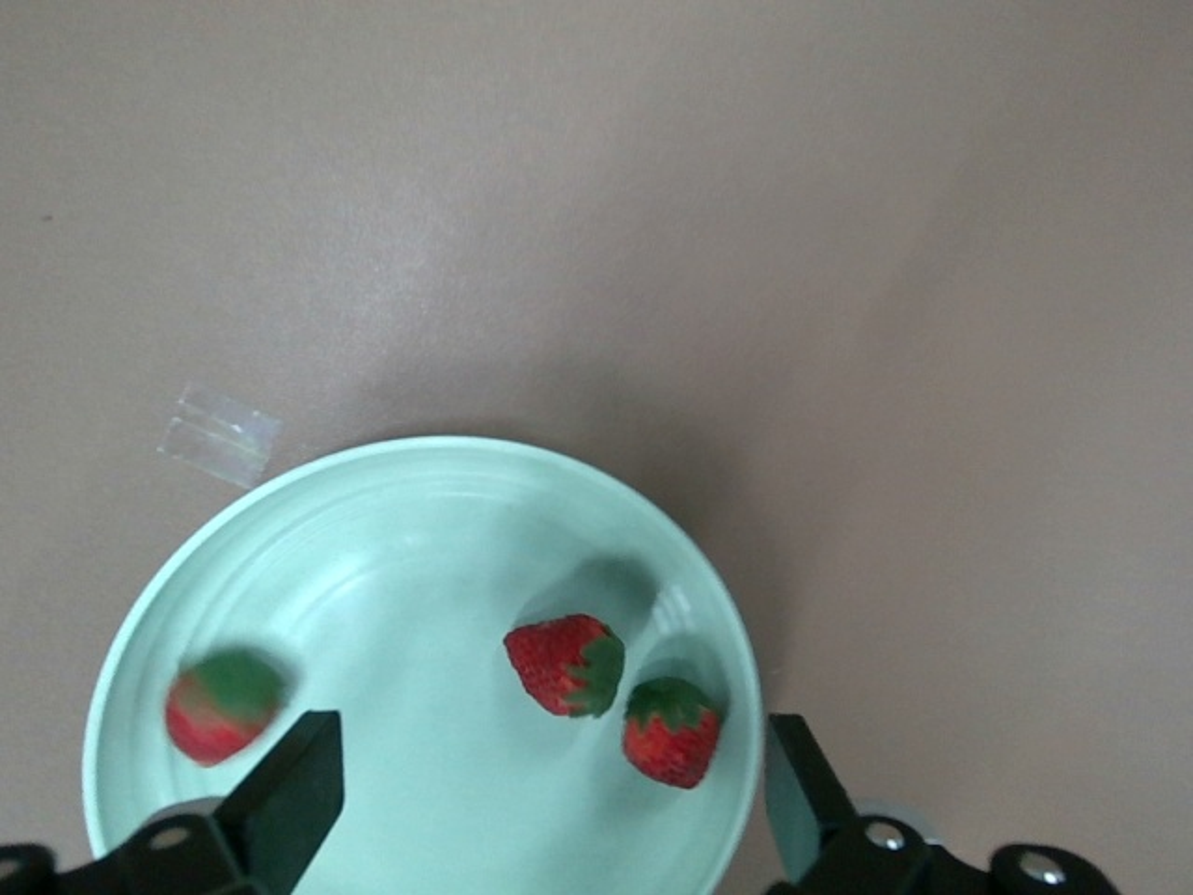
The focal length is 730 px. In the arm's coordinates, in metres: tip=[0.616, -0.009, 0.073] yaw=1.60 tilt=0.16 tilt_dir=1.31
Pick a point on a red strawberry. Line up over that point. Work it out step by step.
Red strawberry: pixel (569, 660)
Where the gripper would land: (538, 631)
Gap right in the image ≈ 0.008 m
Gap up in the image ≈ -0.005 m
Image right, in the arm's axes = (cos(yaw), sin(yaw)) = (cos(1.60), sin(1.60)) = (-0.029, 1.000)
Image up, in the arm's axes = (-sin(yaw), cos(yaw)) = (-1.000, -0.029)
Move = gap right × image right + gap up × image up = 0.008 × (-0.029, 1.000) + (-0.005) × (-1.000, -0.029) = (0.005, 0.008) m
Target = tip + move = (0.616, -0.009) + (0.005, 0.008) = (0.621, -0.001) m
Distance to move = √(0.005² + 0.008²) = 0.009 m
Lined up already (within 0.02 m)? 0.009 < 0.02, so yes
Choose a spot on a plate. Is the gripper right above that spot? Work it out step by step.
Plate: pixel (383, 567)
Where the gripper would land: (538, 631)
Gap right in the image ≈ -0.047 m
Gap up in the image ≈ 0.019 m
Image right, in the arm's axes = (cos(yaw), sin(yaw)) = (cos(1.60), sin(1.60)) = (-0.029, 1.000)
Image up, in the arm's axes = (-sin(yaw), cos(yaw)) = (-1.000, -0.029)
Move = gap right × image right + gap up × image up = -0.047 × (-0.029, 1.000) + 0.019 × (-1.000, -0.029) = (-0.018, -0.048) m
Target = tip + move = (0.616, -0.009) + (-0.018, -0.048) = (0.598, -0.057) m
Distance to move = √((-0.018)² + (-0.048)²) = 0.051 m
Lined up (within 0.02 m)? 0.051 ≥ 0.02, so no
